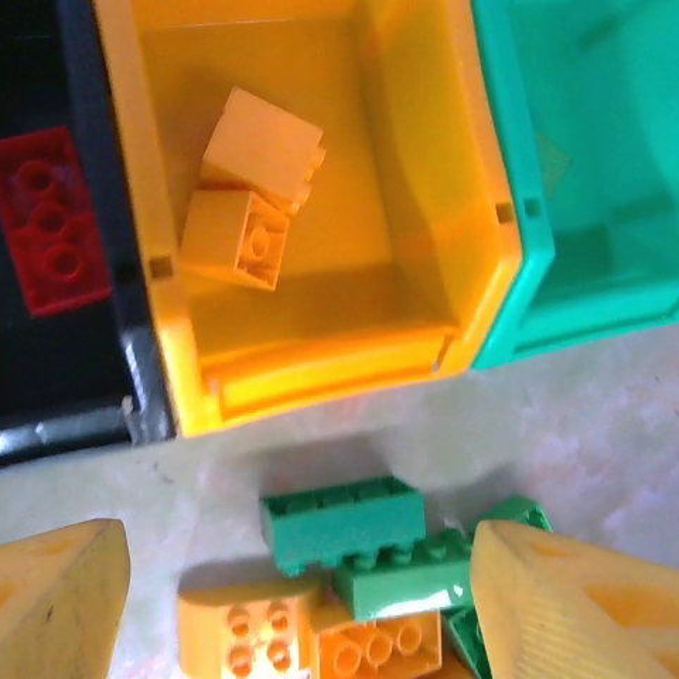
(1) If you use the yellow lego @ <266, 152> as a reference, is the red lego @ <33, 170> on the left or the right in the photo?
Solution: left
(2) The yellow bin @ <403, 253> stays where it is. Does the red lego @ <33, 170> need to be moved left or right to reach it?
Solution: right
(3) Which vertical direction in the image takes the gripper toward the yellow lego @ <266, 152>, down or up?
Solution: up
